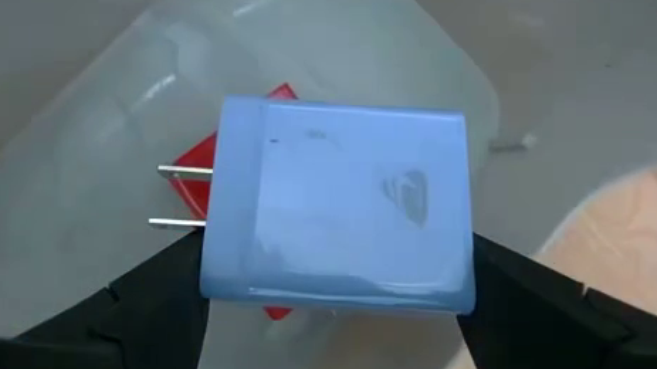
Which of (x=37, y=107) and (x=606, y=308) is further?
(x=37, y=107)

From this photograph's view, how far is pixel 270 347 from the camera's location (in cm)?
16.3

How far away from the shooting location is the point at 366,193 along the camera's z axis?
0.313 ft

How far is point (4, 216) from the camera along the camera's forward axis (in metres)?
0.140

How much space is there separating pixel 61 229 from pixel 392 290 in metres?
0.114

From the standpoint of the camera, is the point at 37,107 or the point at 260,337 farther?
the point at 260,337

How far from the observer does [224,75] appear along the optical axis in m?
0.158

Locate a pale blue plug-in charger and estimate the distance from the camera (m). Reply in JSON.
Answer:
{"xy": [335, 205], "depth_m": 0.094}

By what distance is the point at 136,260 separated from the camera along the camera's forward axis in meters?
0.151

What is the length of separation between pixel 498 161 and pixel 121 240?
0.463 feet

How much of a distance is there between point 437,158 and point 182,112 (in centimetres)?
9.4

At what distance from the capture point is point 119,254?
0.150 metres

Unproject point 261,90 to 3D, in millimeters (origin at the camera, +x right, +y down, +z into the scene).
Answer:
(-24, -34, 162)

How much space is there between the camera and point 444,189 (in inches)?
3.83

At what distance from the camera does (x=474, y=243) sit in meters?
0.097

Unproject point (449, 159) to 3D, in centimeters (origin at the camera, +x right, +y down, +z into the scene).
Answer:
(2.5, -0.5, 9.9)

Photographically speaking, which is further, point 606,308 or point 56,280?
point 56,280

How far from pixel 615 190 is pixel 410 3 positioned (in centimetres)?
11.4
